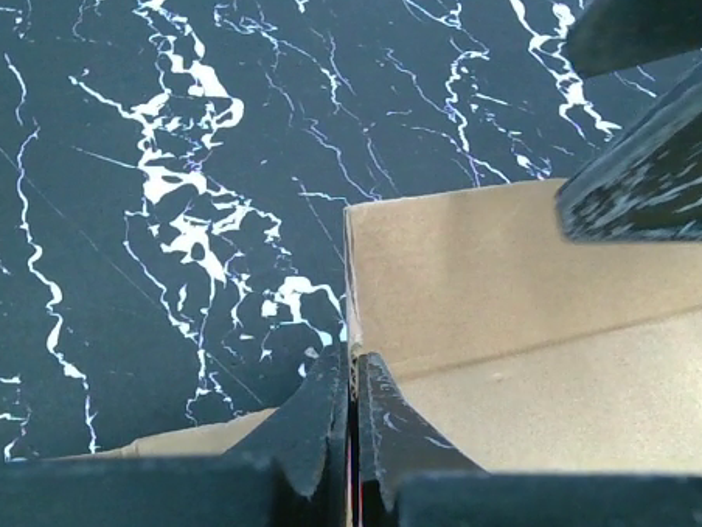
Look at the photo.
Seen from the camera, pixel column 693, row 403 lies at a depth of 22.0 centimetres.
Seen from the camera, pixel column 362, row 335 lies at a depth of 17.7 centimetres.
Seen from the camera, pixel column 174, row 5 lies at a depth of 35.0 centimetres.
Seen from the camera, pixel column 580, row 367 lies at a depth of 21.6 centimetres.
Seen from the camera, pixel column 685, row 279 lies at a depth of 22.1 centimetres.
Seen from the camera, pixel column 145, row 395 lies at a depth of 22.3 centimetres.
